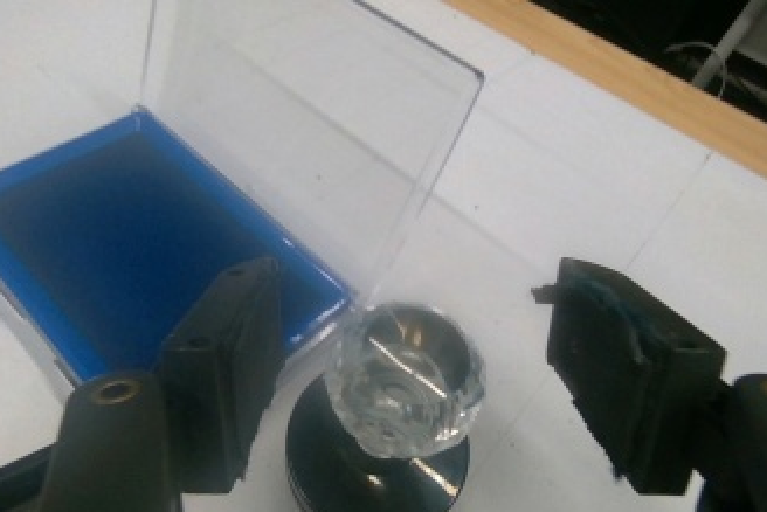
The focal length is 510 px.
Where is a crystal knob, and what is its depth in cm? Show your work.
Location: (403, 391)
Edge pixels: (359, 321), (453, 447)
Span in pixels = sqrt((453 - 359)^2 + (447 - 321)^2) = 157 px
Actual span: about 3.2 cm
Depth = focal length * actual span / span in pixels = 510 * 3.2 / 157 = 10.4 cm
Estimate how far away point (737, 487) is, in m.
0.062
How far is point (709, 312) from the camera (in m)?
0.219
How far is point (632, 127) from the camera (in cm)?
29.2
